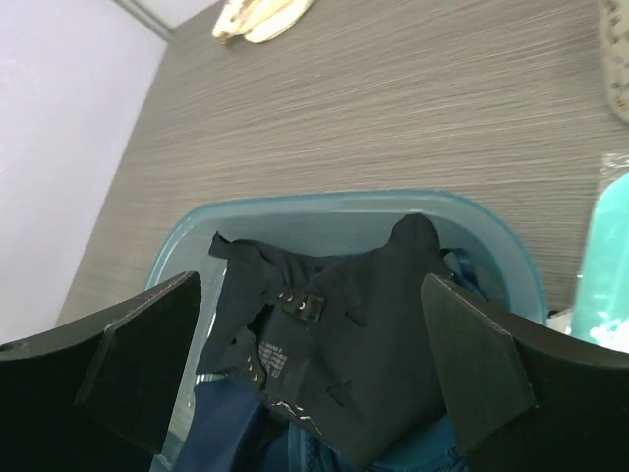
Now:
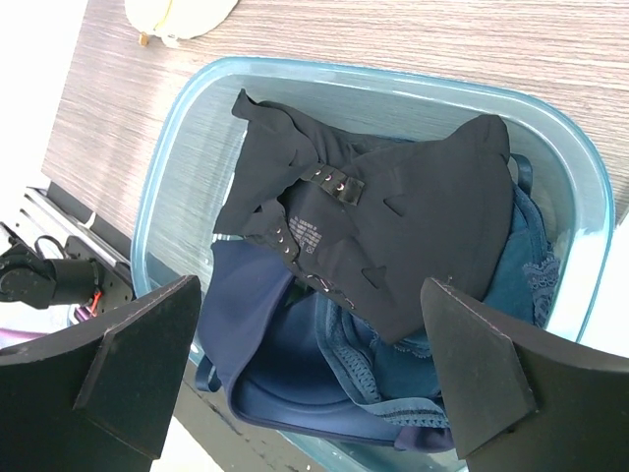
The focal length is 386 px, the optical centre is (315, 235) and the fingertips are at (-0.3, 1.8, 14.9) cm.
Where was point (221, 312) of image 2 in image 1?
[195, 459]
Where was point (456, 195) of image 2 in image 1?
[405, 295]
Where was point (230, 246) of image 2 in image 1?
[212, 387]
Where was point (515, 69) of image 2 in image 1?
[448, 180]
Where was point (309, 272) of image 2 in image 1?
[276, 399]
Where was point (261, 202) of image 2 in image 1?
[235, 333]
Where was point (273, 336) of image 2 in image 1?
out of view
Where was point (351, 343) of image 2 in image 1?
out of view
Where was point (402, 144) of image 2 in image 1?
[355, 256]
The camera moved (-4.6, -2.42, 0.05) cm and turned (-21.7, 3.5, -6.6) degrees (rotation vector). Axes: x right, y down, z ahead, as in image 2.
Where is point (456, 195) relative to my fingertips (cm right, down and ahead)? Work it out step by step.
Same point in image 1: (405, 295)
Lens distortion: small
Without the rotation = (405, 295) rotated by (21.7, -3.5, 6.6) degrees = (382, 156)
Disparity in x = 382 - 456 = -74 px
Pixels from centre = 382 - 315 = 67 px
Depth = (focal length · move right - pixels from centre · move ahead) / disparity = (386 · (-4.6) - 67 · 0.05) / (-74) = (-1775.6 - 3.35) / (-74) = -1778.95 / (-74) = 24.0 cm
Right of the camera = (x - centre x) · depth / focal length = (456 - 315) · 24.0 / 386 = 8.8 cm
Down from the camera = (y - centre y) · depth / focal length = (195 - 235) · 24.0 / 386 = -2.5 cm
From the fingertips = (right, down, depth) - fingertips = (8.8, -2.5, 24.0) - (-0.3, 1.8, 14.9) = (9.1, -4.3, 9.1) cm
Would closing now pinch that exact spot? no
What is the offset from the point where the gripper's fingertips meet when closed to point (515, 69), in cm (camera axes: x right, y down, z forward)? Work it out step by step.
Same point in image 1: (448, 180)
Lens distortion: small
Without the rotation = (448, 180) rotated by (21.7, -3.5, 6.6) degrees = (452, 35)
Disparity in x = 452 - 515 = -63 px
Pixels from centre = 452 - 315 = 137 px
Depth = (focal length · move right - pixels from centre · move ahead) / disparity = (386 · (-4.6) - 137 · 0.05) / (-63) = (-1775.6 - 6.85) / (-63) = -1782.45 / (-63) = 28.3 cm
Right of the camera ≈ 14.8 cm
Down from the camera ≈ -12.4 cm
From the fingertips = (right, down, depth) - fingertips = (14.8, -12.4, 28.3) - (-0.3, 1.8, 14.9) = (15.1, -14.2, 13.4) cm
Would closing now pinch that exact spot? no
